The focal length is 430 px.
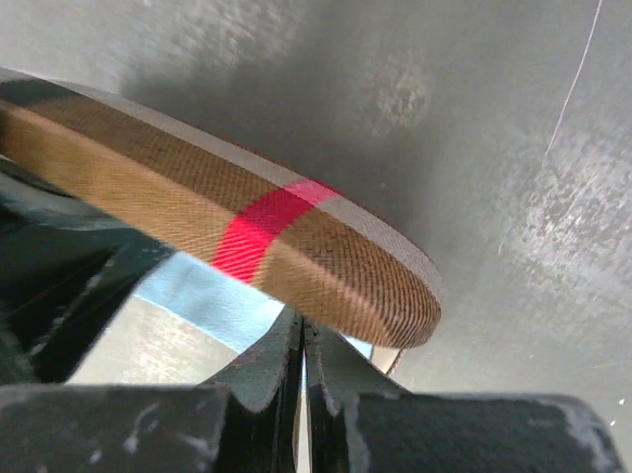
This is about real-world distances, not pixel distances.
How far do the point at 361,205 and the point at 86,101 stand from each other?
9.4cm

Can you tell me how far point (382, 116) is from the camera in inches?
5.74

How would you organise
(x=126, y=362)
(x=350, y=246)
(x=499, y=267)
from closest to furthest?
(x=350, y=246), (x=499, y=267), (x=126, y=362)

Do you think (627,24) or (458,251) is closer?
(627,24)

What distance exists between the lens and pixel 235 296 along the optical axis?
0.590 ft

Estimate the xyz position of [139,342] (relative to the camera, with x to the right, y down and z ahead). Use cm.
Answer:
(-9.2, 5.5, 21.9)

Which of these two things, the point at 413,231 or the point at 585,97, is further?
the point at 413,231

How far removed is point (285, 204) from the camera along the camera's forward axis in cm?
9.5

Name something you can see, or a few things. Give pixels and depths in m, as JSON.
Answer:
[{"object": "light blue cloth", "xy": [207, 299], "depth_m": 0.182}]

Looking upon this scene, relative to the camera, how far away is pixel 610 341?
147mm

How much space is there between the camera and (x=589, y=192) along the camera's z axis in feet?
0.440

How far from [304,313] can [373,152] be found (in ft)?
0.269

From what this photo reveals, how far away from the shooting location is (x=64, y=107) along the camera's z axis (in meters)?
0.103

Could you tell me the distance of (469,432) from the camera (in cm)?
3.2

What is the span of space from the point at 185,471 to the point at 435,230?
0.445ft

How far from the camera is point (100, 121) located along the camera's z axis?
10.1cm

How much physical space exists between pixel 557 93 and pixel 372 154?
0.195ft

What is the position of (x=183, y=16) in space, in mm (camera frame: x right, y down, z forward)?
(-48, -80, 155)
